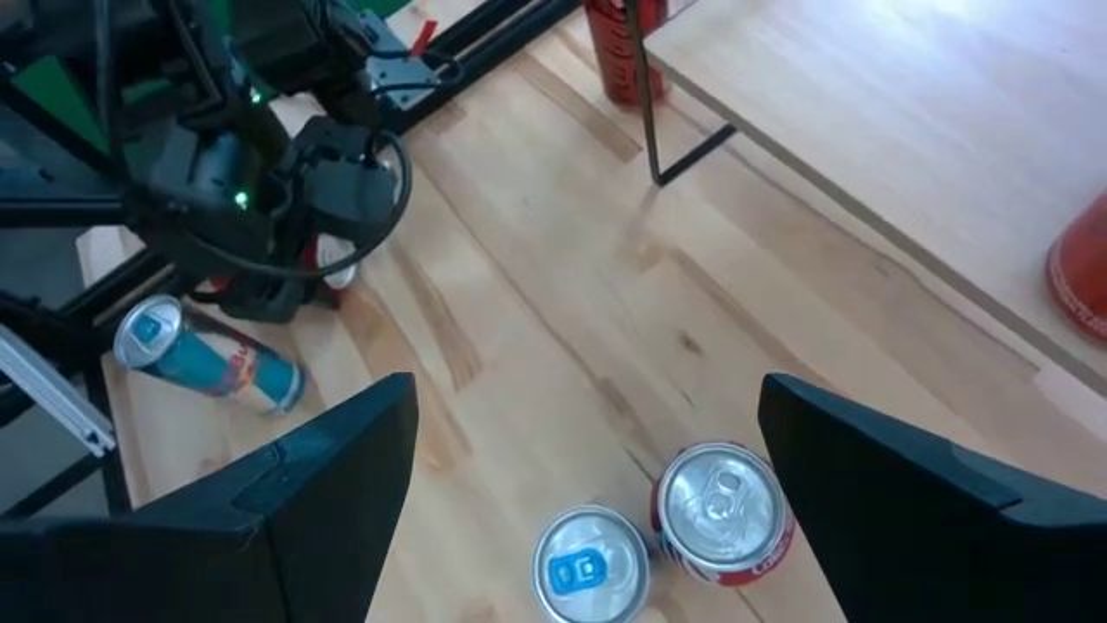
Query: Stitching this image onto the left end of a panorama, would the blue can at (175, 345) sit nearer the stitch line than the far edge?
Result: no
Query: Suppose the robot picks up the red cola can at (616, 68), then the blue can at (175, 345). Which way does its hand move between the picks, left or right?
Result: left
